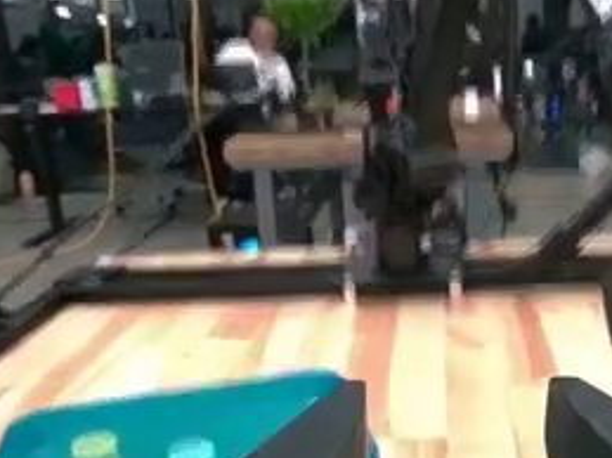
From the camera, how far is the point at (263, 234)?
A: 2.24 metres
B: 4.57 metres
A
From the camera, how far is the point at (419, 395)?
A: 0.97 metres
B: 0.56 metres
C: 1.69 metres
B
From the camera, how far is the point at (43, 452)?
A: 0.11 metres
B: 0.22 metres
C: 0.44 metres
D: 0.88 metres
C
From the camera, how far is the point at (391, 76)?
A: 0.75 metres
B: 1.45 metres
A
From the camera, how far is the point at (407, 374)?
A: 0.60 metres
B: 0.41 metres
A
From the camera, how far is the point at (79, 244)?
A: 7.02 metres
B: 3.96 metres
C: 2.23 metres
B
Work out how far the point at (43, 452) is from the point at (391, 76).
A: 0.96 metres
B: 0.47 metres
B
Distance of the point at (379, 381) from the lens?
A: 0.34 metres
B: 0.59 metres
B
